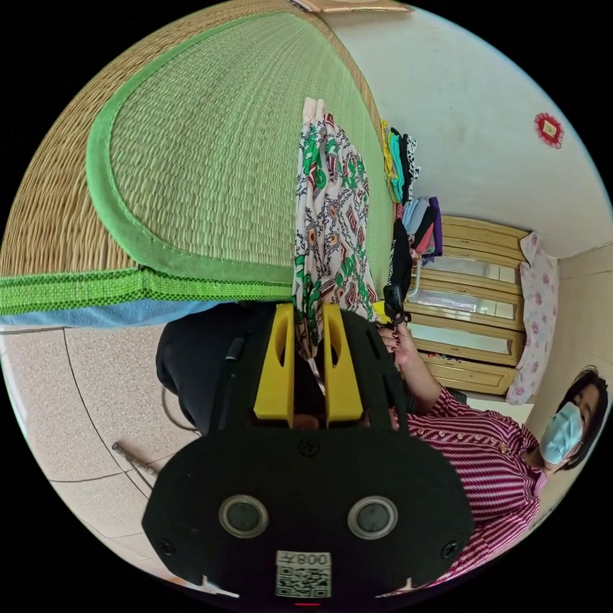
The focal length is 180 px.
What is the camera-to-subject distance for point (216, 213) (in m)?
0.11

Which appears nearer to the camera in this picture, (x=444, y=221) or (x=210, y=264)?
(x=210, y=264)

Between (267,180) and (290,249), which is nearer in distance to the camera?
(267,180)

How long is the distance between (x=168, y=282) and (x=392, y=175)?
3.752 ft

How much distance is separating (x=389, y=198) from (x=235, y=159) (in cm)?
122.8

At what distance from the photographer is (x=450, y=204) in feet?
4.43

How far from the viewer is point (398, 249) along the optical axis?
1.23 metres

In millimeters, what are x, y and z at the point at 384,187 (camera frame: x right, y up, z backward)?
(412, 691, -800)

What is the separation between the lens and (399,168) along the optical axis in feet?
2.40

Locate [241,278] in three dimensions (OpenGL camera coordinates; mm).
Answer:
(-58, 28, -141)

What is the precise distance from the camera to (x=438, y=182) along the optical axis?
3.665 ft

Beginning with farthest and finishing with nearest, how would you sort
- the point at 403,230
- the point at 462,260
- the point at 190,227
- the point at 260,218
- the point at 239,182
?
the point at 462,260 > the point at 403,230 > the point at 260,218 > the point at 239,182 > the point at 190,227

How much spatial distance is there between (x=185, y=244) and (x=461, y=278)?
7.605 feet

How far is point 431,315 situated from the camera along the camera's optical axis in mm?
1785

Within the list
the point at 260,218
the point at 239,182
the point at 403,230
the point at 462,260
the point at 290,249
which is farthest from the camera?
the point at 462,260

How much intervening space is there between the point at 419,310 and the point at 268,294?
7.009ft

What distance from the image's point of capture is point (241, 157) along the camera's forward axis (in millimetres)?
117

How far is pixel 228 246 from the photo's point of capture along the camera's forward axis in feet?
0.41

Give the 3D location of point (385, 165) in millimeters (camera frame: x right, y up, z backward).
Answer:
(428, 833, -755)

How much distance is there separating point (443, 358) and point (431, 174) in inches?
73.93

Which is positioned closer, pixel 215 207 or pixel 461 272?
pixel 215 207

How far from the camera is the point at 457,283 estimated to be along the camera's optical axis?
1.58 metres

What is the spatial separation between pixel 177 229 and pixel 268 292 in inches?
3.87
